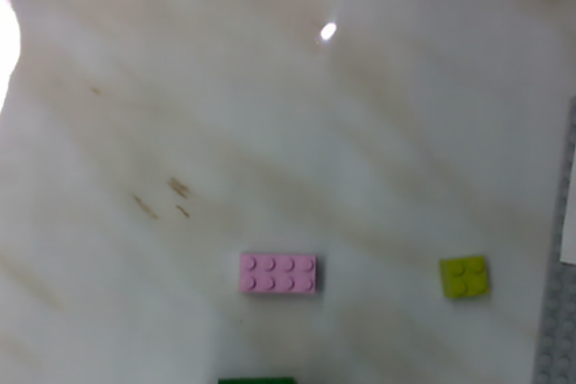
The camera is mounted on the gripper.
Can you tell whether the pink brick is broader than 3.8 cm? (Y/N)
N
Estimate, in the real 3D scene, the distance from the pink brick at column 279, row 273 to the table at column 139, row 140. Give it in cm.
8.3 cm
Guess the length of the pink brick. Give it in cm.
3.2 cm
